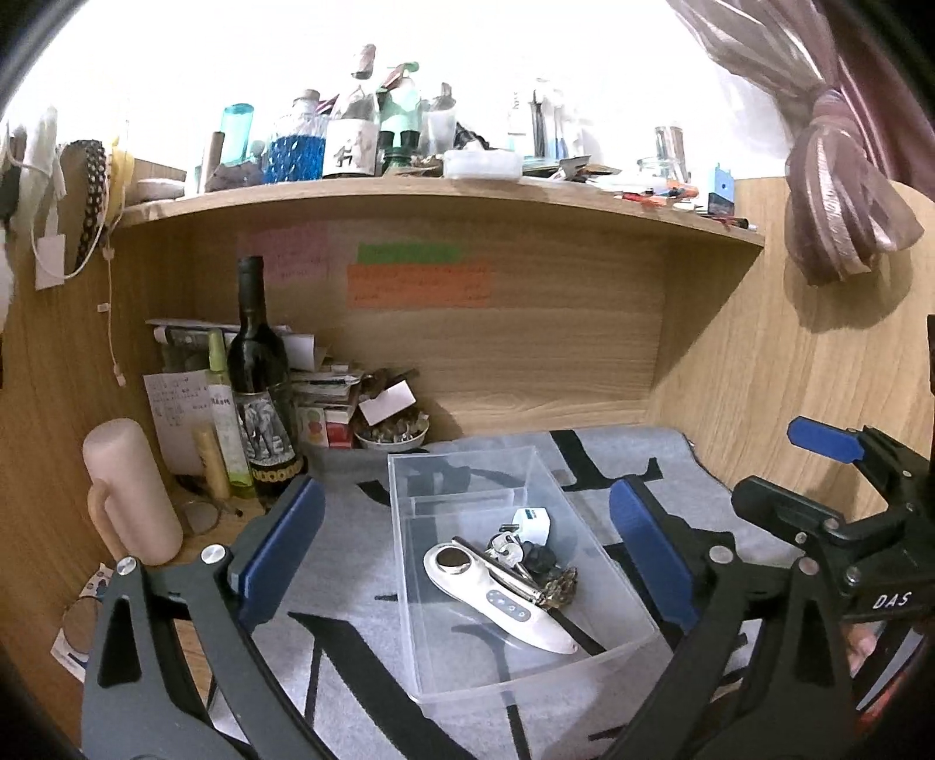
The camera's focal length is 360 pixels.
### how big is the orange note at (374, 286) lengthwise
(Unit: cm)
20.8 centimeters

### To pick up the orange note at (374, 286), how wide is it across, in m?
0.064 meters

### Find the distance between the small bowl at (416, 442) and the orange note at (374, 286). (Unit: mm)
227 millimeters

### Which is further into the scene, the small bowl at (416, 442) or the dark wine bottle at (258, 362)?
the small bowl

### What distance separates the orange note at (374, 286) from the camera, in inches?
19.2 inches

